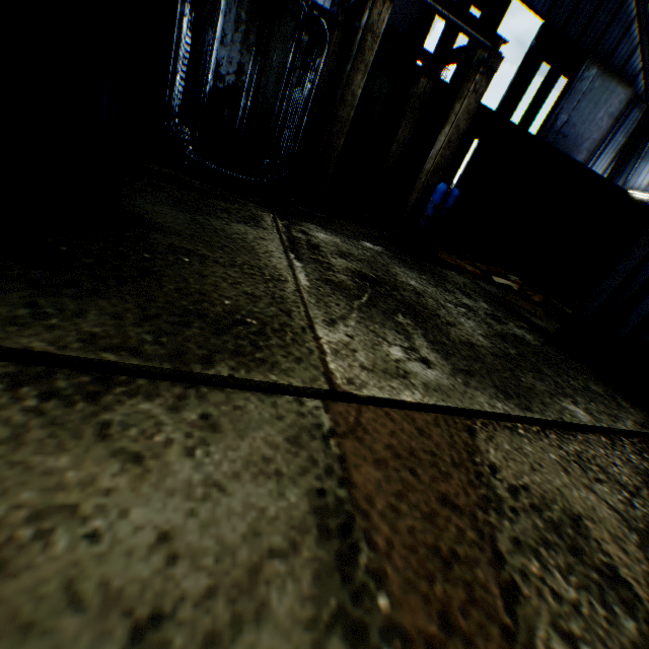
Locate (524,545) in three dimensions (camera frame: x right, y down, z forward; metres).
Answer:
(0.90, 0.99, 1.46)

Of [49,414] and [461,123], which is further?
[461,123]

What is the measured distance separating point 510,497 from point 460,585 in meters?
0.68

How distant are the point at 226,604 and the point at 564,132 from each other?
27.0 meters

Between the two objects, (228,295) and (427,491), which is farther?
(228,295)

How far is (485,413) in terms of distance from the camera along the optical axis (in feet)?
7.68

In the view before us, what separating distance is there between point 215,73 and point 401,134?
4608mm

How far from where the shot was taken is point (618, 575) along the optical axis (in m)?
1.52

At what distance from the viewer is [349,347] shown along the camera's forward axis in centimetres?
238

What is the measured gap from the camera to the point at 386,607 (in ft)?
3.42

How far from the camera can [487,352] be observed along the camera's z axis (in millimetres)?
3381

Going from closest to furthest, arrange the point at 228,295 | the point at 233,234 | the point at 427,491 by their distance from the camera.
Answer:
the point at 427,491 < the point at 228,295 < the point at 233,234

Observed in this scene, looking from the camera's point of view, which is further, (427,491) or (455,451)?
(455,451)

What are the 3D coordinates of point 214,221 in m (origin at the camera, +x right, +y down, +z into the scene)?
(-1.23, -1.15, 3.63)

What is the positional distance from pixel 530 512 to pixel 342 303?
1996 millimetres

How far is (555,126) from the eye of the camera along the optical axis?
19359 mm

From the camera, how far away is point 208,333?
1.90 metres

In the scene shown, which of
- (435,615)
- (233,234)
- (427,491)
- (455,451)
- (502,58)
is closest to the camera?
(435,615)

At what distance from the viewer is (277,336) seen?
2145mm

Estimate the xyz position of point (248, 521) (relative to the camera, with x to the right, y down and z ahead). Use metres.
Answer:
(-0.26, 0.67, 1.11)

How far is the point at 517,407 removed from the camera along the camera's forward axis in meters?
2.59

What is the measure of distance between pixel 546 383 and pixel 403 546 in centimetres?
279

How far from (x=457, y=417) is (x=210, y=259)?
227cm
